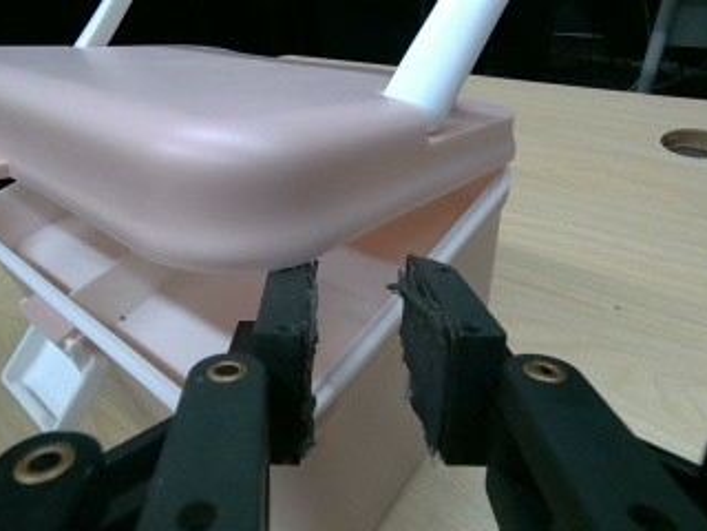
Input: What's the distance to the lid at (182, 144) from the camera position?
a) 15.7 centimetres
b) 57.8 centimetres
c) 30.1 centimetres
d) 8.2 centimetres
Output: d
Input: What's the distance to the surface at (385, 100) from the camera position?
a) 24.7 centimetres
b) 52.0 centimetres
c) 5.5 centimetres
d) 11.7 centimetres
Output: d
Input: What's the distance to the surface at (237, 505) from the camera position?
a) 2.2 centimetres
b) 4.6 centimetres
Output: b
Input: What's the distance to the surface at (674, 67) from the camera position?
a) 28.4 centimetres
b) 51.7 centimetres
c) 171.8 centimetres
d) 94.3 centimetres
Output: c
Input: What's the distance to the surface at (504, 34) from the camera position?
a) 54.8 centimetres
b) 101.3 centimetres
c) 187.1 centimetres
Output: c
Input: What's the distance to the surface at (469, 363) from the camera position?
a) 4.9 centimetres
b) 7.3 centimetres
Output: b
